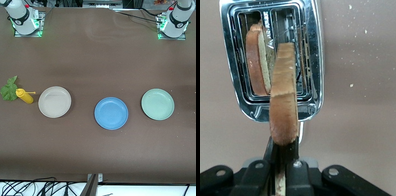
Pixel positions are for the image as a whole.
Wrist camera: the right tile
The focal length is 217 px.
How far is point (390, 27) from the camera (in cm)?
47.7
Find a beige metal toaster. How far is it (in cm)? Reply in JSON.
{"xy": [270, 44], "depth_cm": 33.7}
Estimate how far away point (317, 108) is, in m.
0.362
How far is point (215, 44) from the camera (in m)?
0.541
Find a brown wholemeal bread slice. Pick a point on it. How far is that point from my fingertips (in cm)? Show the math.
Where the fingertips would meet: pixel (283, 147), depth ≈ 16.4 cm
Brown wholemeal bread slice: pixel (283, 97), depth ≈ 12.9 cm
Ahead = object depth − fingertip depth = 12.9 − 16.4 = -3.5 cm
Right of the fingertips ≈ 0.2 cm
Down from the fingertips ≈ -4.3 cm
Straight-line distance = √(ahead² + right² + down²) = √((-3.5)² + 0.2² + (-4.3)²) = 5.5 cm
